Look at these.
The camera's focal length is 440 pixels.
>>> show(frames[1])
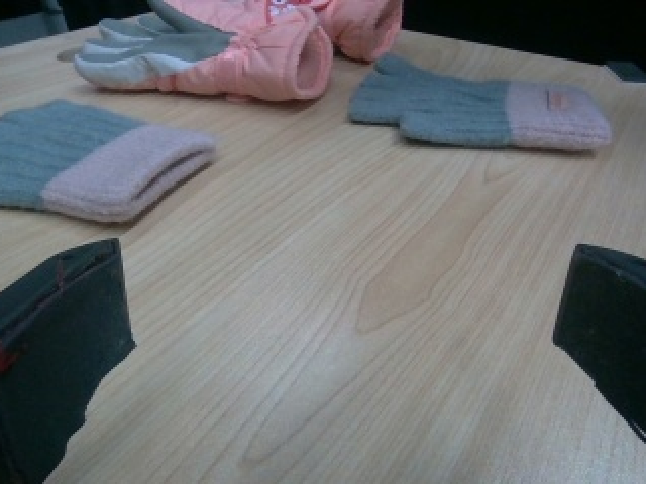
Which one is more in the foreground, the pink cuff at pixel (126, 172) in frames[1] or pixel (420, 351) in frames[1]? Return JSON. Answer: {"result": "pixel (420, 351) in frames[1]"}
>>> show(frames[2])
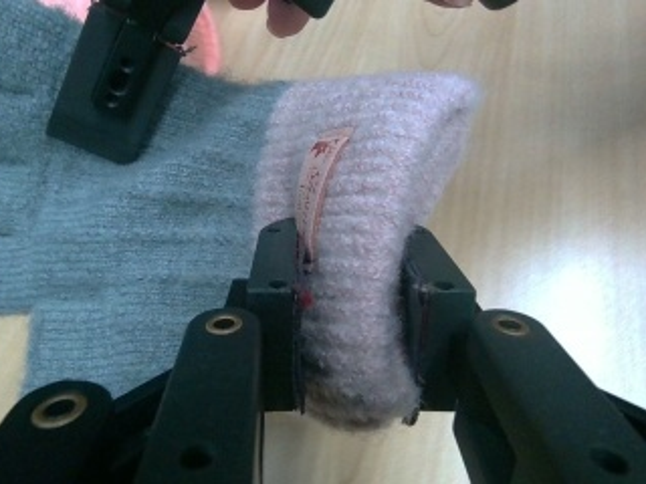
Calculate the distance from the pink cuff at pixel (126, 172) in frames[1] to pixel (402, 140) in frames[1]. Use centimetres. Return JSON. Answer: {"result_cm": 16.3}
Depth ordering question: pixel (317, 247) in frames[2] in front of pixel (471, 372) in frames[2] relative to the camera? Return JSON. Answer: {"result": false}
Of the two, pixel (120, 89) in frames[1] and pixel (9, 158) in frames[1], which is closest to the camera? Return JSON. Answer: {"result": "pixel (9, 158) in frames[1]"}
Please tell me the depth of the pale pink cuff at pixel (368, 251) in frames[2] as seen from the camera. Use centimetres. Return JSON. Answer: {"result_cm": 9.0}
